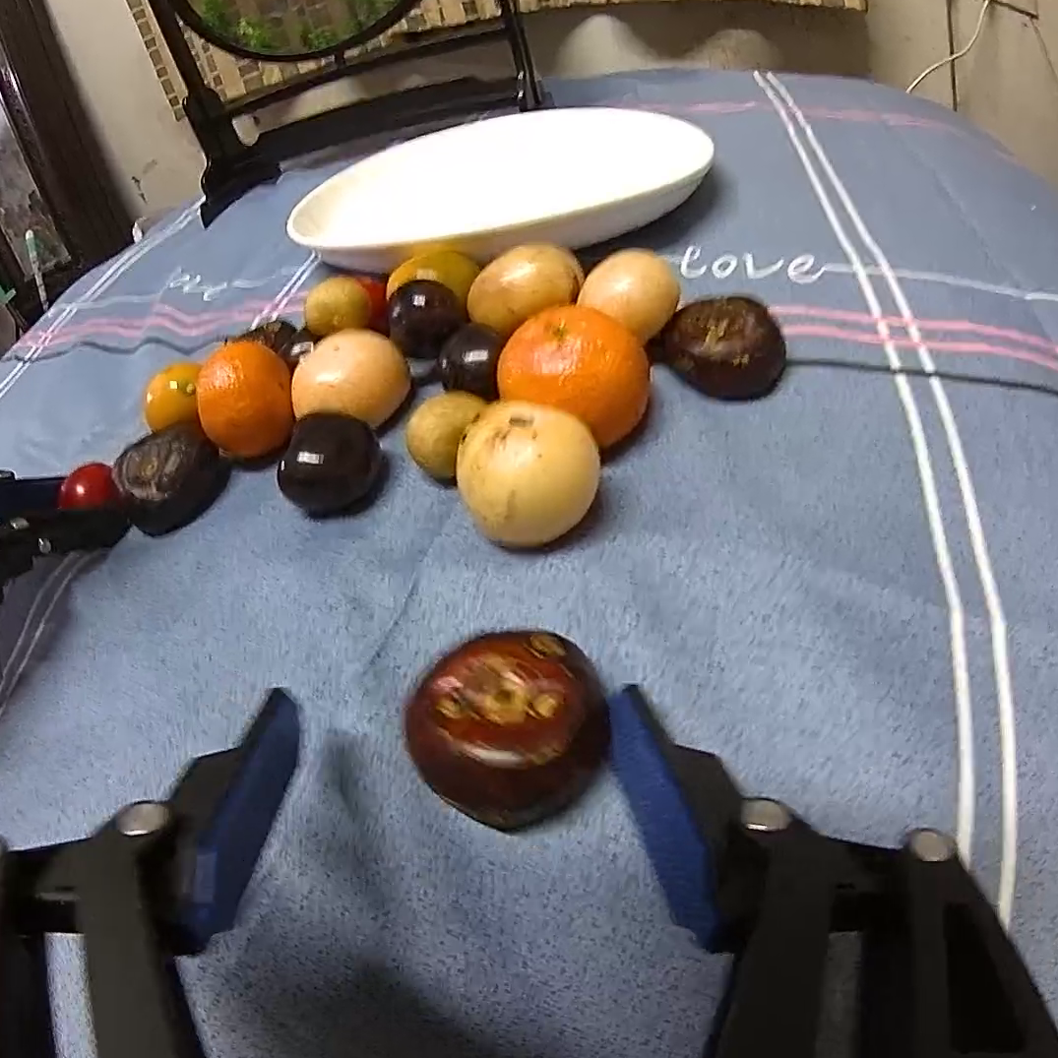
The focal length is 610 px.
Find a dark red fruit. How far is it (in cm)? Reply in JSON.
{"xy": [507, 741], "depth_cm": 10.8}
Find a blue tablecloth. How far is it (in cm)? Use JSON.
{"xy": [810, 531], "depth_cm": 14.0}
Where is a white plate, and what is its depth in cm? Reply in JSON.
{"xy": [504, 176], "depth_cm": 36.3}
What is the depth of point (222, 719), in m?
0.149
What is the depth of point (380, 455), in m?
0.195
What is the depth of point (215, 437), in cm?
21.2
